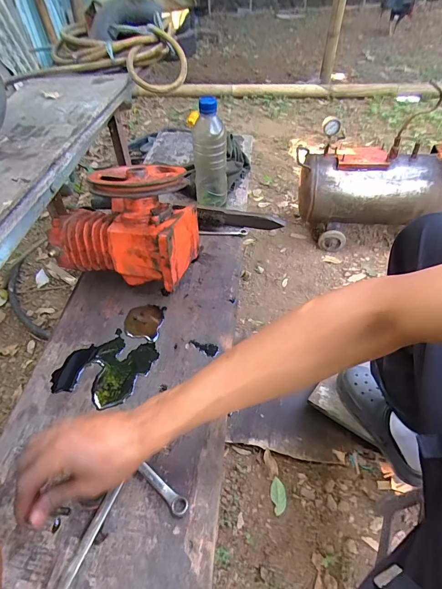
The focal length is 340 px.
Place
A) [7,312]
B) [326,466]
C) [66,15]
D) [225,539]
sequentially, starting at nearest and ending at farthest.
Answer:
[225,539] < [326,466] < [7,312] < [66,15]

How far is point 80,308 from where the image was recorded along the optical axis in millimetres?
572

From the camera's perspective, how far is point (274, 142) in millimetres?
1899

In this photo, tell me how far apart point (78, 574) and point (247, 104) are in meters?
2.337

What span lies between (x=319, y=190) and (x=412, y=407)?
77.4 centimetres

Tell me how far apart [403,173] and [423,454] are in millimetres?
964

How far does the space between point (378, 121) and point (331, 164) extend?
1.108 meters

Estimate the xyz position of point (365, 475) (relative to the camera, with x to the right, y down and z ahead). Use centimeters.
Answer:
(33.2, 41.5, 77.9)

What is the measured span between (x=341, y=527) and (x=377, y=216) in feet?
3.068

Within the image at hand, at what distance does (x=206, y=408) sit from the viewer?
31.5 centimetres

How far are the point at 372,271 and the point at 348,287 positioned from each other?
102.7 centimetres

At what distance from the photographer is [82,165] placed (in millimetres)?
1700

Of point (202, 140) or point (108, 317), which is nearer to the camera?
point (108, 317)

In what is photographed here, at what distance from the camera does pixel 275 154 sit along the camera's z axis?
1.811 m

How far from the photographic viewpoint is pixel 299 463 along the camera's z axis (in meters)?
0.800

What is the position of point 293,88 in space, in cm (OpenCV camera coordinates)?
(46.9, -132.7, 219.0)

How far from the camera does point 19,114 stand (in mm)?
617

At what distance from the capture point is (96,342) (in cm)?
53.3

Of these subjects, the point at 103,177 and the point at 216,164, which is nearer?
the point at 103,177

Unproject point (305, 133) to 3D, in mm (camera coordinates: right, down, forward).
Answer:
(500, -948, 1998)

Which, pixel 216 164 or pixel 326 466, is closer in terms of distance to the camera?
pixel 216 164

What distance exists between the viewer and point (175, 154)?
0.933 m

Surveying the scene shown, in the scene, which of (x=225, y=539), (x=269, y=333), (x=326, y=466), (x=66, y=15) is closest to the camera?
(x=269, y=333)
